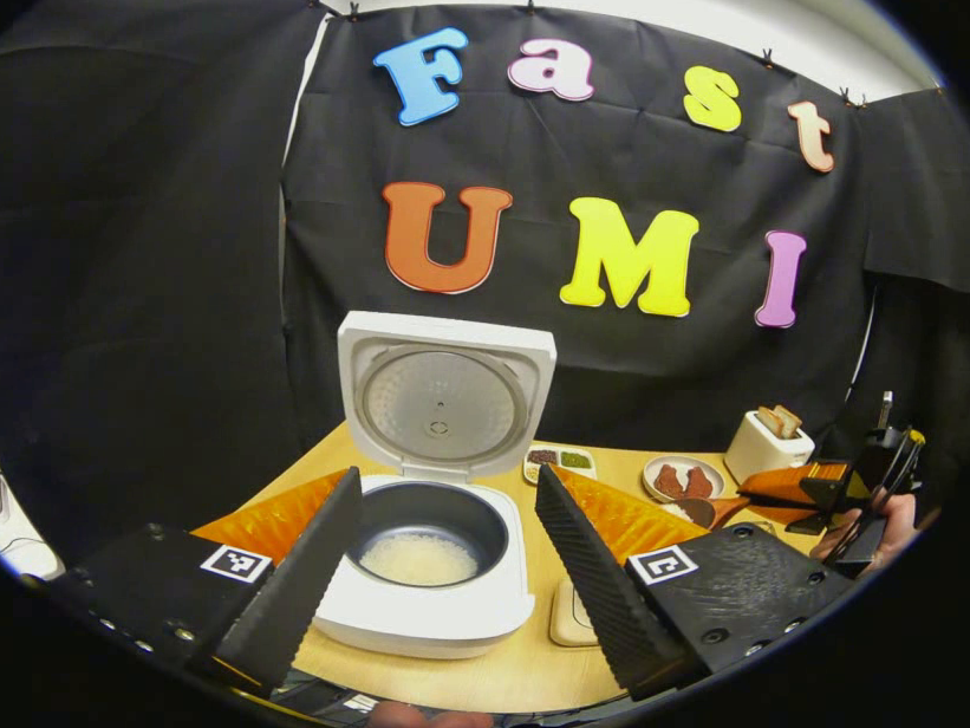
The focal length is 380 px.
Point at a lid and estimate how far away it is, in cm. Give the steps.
Location: (443, 377)
Edges: (342, 388), (541, 410)
Size in pixels = √((541 - 342)² + (410 - 388)²) = 200 px
Physical size ≈ 22.2 cm
Distance from the camera = focal length × physical size / size in pixels = 380 × 22.2 / 200 = 42.2 cm
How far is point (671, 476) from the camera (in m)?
0.615
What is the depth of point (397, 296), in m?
0.937
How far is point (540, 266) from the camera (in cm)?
88.3
